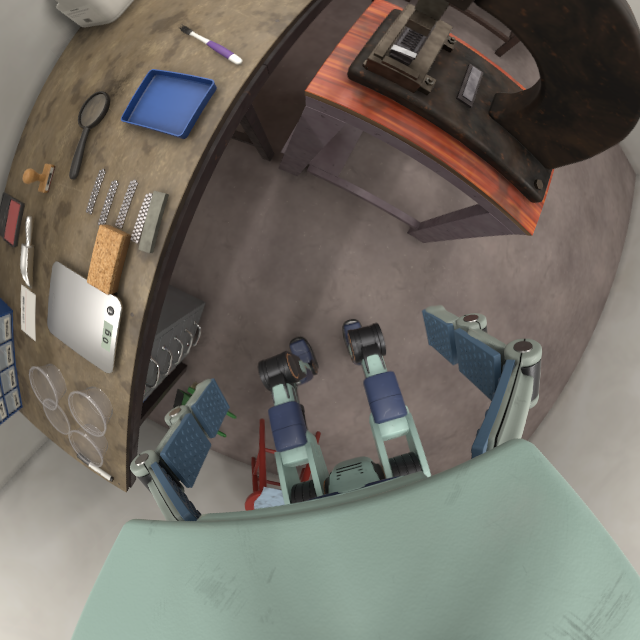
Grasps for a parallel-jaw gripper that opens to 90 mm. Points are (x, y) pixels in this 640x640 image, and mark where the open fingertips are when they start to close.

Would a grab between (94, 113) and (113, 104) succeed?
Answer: No

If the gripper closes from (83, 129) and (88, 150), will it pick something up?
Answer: No

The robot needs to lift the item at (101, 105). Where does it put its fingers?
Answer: [[75, 146], [96, 132]]

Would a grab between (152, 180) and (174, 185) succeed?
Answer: No

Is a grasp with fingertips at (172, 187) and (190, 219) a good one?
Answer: No

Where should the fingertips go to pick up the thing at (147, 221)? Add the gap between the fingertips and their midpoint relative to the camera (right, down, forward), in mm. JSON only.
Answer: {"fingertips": [[143, 219], [165, 225]], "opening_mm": 47, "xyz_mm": [-270, -159, 372]}

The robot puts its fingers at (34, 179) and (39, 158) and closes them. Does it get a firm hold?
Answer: No

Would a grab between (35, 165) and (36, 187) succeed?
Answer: Yes

